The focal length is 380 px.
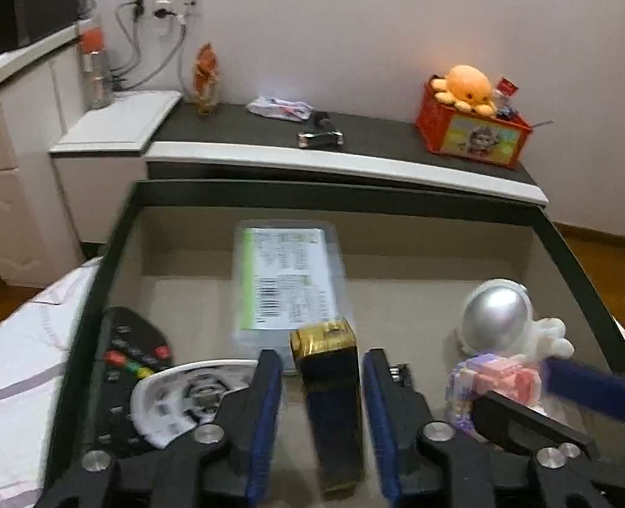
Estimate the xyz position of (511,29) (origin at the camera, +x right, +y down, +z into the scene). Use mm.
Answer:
(657, -756, 972)

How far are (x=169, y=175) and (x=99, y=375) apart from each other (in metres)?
0.885

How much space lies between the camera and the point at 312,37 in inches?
40.66

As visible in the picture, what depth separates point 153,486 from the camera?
0.064m

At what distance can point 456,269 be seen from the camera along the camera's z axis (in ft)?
0.846

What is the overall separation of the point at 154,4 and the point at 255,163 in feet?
2.117

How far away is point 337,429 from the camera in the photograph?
12.5 centimetres

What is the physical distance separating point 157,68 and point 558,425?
131.3 cm

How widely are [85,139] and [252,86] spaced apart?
1.807ft

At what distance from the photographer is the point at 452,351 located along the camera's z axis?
0.211 m

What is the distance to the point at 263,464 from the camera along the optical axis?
0.247 ft

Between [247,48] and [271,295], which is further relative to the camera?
[247,48]

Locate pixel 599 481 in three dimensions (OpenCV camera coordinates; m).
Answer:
(0.076, 0.060, 0.064)

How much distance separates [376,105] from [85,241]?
106.7 centimetres

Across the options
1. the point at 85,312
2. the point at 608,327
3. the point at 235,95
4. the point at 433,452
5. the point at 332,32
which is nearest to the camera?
the point at 433,452

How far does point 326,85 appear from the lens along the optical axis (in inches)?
45.12

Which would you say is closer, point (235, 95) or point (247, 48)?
point (247, 48)

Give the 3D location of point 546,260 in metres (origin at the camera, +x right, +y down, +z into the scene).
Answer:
(0.166, 0.003, 0.233)

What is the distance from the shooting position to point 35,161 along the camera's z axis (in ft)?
2.583

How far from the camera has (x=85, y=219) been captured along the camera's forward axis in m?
1.014

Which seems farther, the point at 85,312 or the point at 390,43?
the point at 390,43

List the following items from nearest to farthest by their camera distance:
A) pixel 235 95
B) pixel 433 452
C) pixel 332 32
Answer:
pixel 433 452 < pixel 332 32 < pixel 235 95

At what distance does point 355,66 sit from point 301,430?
116.6 centimetres
